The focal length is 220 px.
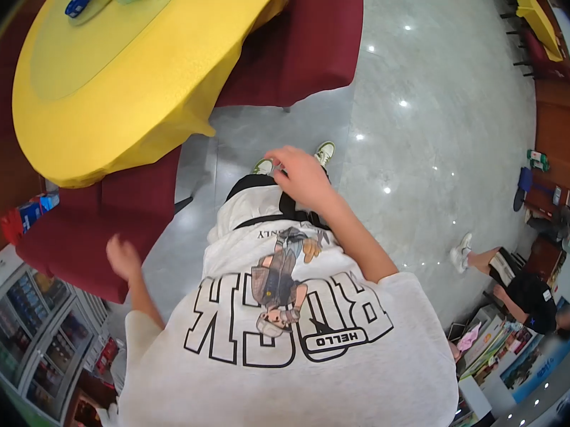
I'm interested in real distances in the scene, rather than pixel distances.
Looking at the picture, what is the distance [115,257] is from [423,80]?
2.022 metres

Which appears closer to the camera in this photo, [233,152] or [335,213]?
[335,213]

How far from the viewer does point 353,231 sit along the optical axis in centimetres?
35.7

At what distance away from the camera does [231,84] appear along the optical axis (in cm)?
79.2

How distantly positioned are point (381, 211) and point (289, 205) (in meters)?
1.365

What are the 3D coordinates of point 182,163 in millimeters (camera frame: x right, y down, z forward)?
(-696, -336, 1348)

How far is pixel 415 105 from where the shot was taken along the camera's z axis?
4.165 feet

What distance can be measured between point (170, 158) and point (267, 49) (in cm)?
62.2

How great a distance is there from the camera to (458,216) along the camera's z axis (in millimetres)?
1738

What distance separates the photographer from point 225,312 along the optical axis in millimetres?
209

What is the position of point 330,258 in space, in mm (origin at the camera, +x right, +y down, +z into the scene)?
(66, 67, 315)

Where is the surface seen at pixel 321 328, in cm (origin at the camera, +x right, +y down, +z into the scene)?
(3.7, 11.7, 19.9)

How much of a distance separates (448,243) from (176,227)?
258.7 centimetres

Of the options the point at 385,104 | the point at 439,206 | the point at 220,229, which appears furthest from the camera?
the point at 439,206

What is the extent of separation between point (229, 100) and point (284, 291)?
0.828 m

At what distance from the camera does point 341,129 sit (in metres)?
1.335

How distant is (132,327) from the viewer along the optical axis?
10.15 inches

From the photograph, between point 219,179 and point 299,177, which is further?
point 219,179

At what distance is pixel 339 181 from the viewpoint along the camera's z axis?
1464 mm

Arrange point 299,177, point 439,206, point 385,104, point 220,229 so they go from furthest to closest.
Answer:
1. point 439,206
2. point 385,104
3. point 220,229
4. point 299,177

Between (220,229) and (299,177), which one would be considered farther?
(220,229)

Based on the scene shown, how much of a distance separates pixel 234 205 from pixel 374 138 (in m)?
1.256

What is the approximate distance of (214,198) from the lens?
1421 millimetres
